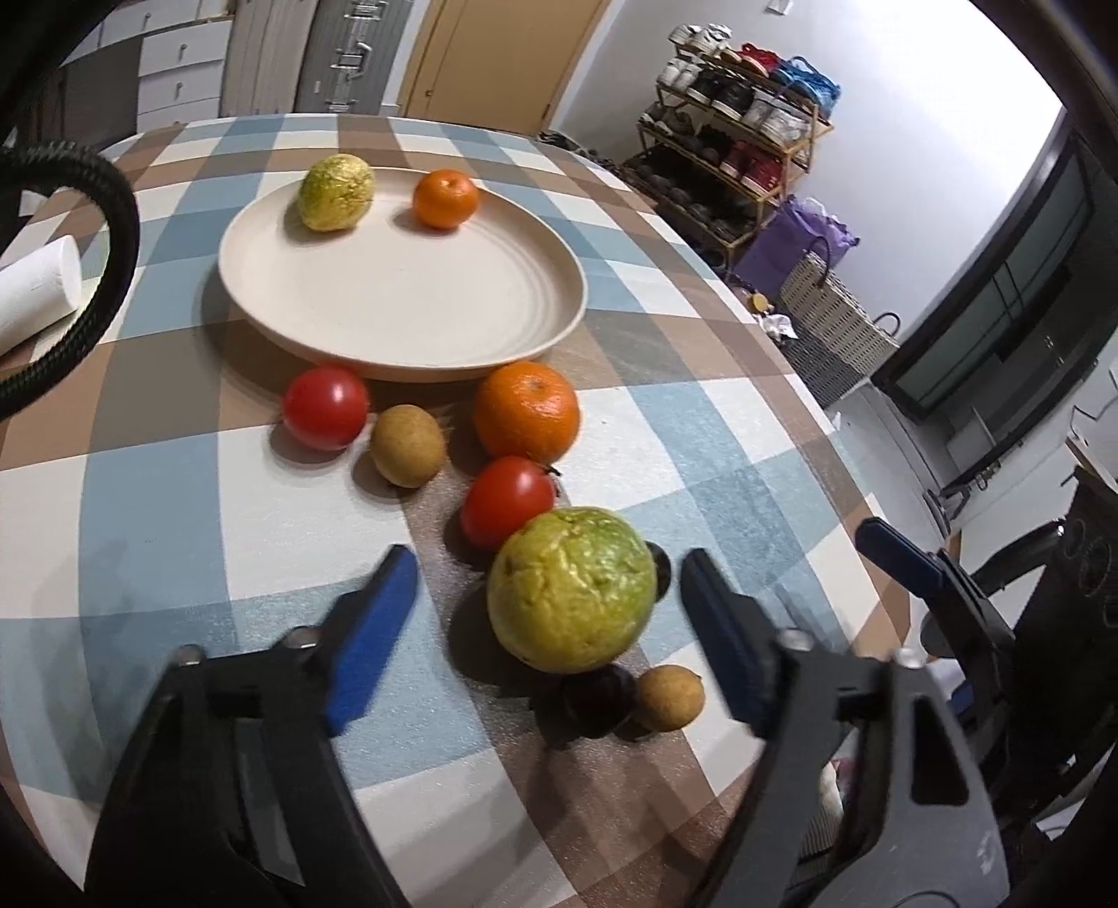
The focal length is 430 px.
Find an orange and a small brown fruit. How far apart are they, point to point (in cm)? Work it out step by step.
Orange: pixel (525, 408), depth: about 16.9 cm
Small brown fruit: pixel (669, 691), depth: about 13.3 cm
Difference across the image: about 11.7 cm
Depth difference = 16.9 - 13.3 = 3.6 cm
Straight-line distance = sqrt(difference across the image^2 + depth difference^2) = sqrt(11.7^2 + 3.6^2) = 12.2 cm
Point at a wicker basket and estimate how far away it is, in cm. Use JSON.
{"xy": [840, 345], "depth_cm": 101.8}
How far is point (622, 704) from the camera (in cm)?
12.8
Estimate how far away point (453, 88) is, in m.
1.84
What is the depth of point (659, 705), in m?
0.13
